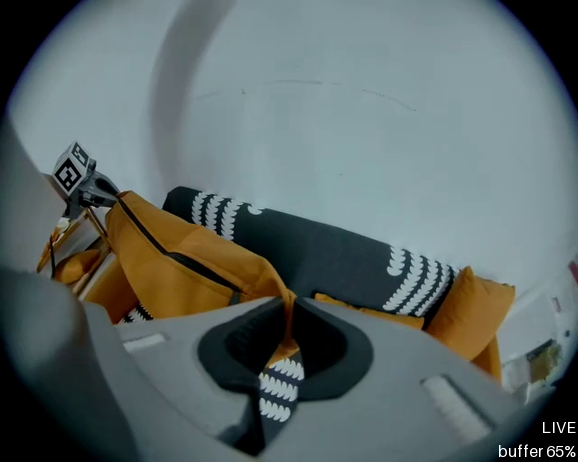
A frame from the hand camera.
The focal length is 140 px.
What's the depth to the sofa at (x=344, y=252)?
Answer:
about 12.5 inches
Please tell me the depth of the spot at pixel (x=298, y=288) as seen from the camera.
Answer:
about 15.0 inches
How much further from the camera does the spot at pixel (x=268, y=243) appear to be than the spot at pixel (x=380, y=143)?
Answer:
about 6.1 inches
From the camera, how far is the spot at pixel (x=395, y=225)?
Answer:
about 11.2 inches
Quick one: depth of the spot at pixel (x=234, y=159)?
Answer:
about 12.2 inches
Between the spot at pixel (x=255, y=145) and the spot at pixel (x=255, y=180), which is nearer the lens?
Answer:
the spot at pixel (x=255, y=145)
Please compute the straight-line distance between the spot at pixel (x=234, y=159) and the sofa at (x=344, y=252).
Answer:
about 14.2 inches
